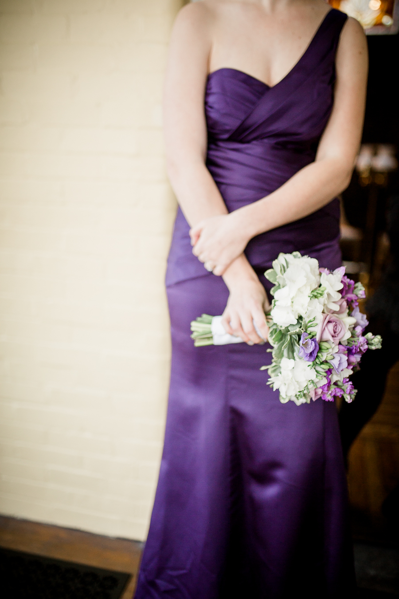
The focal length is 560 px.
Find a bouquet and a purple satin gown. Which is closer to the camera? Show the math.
Bouquet: pixel (307, 330), depth: about 92.5 cm
Purple satin gown: pixel (223, 399), depth: about 110.6 cm
Compare the depths: 92.5 < 110.6
Closer: bouquet
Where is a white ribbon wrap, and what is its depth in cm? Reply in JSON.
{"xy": [224, 335], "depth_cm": 103.2}
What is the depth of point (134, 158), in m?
1.268
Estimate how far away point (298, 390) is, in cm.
92.4
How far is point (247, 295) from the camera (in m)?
1.016
